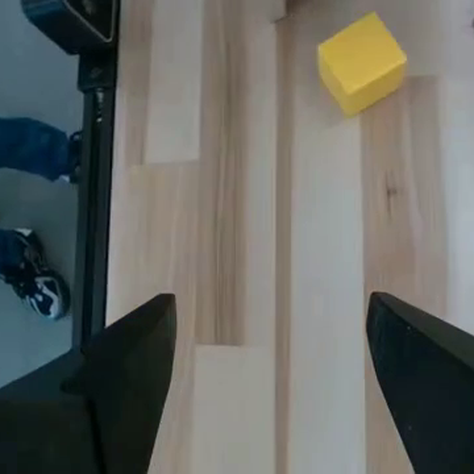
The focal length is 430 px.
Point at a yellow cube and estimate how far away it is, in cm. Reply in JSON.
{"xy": [360, 61], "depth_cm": 19.2}
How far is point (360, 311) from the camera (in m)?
0.209
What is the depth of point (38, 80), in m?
1.136
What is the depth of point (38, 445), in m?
0.046
